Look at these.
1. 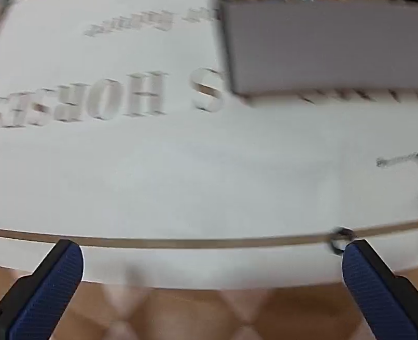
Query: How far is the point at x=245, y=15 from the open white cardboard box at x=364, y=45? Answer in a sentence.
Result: Going straight from the point at x=245, y=15 to the open white cardboard box at x=364, y=45 covers 6.0 centimeters.
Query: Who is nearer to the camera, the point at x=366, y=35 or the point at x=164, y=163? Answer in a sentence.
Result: Of the point at x=366, y=35 and the point at x=164, y=163, nearest the camera position is the point at x=366, y=35.
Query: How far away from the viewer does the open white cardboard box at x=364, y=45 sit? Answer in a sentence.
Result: The camera sees the open white cardboard box at x=364, y=45 at a depth of 12.8 centimeters.
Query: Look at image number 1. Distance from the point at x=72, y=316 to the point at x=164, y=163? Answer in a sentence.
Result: The distance separating the point at x=164, y=163 and the point at x=72, y=316 is roughly 9.8 centimeters.
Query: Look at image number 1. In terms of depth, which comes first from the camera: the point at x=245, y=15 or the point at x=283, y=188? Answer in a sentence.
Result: For the point at x=245, y=15 versus the point at x=283, y=188, closer to the camera is the point at x=245, y=15.
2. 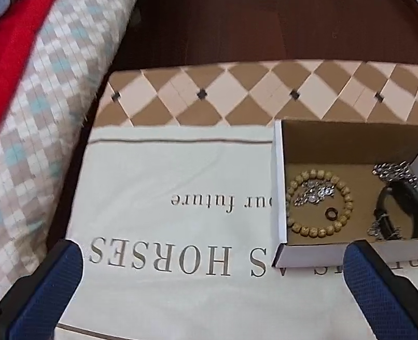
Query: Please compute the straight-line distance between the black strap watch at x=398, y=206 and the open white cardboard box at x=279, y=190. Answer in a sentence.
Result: distance from the black strap watch at x=398, y=206 to the open white cardboard box at x=279, y=190 is roughly 15.8 centimeters
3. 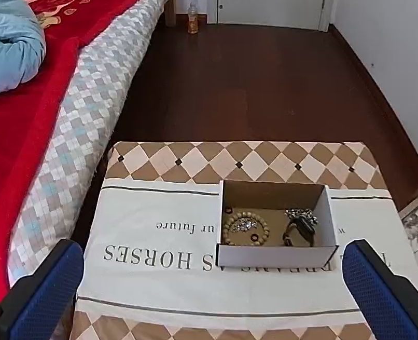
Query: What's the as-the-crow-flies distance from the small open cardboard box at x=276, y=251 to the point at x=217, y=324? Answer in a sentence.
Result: The small open cardboard box at x=276, y=251 and the point at x=217, y=324 sit about 13.7 centimeters from each other.
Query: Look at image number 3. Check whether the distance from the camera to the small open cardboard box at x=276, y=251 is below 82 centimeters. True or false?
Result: true
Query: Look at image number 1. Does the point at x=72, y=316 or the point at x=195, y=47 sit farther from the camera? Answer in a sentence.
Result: Checking the point at x=72, y=316 against the point at x=195, y=47, the farther from the camera turns out to be the point at x=195, y=47.
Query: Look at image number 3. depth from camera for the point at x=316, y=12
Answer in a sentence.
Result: The point at x=316, y=12 has a depth from the camera of 208.2 centimeters.
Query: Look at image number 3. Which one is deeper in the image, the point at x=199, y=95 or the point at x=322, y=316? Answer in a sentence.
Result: For the point at x=322, y=316 versus the point at x=199, y=95, the deeper object is the point at x=199, y=95.
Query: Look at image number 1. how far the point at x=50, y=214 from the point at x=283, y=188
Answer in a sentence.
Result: In the real scene, the point at x=50, y=214 and the point at x=283, y=188 are separated by 13.0 centimeters, point to point.
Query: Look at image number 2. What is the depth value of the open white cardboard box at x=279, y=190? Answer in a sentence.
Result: The picture puts the open white cardboard box at x=279, y=190 at a depth of 24.9 centimeters.
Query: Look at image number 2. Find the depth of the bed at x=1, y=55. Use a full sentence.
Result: The camera's distance to the bed at x=1, y=55 comes out to 42.7 centimeters.
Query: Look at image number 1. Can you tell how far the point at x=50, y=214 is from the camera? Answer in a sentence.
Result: The estimated depth of the point at x=50, y=214 from the camera is 16.8 centimeters.
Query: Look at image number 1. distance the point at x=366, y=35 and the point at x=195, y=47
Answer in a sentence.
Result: Measured point to point, the point at x=366, y=35 and the point at x=195, y=47 are 10.7 centimeters apart.
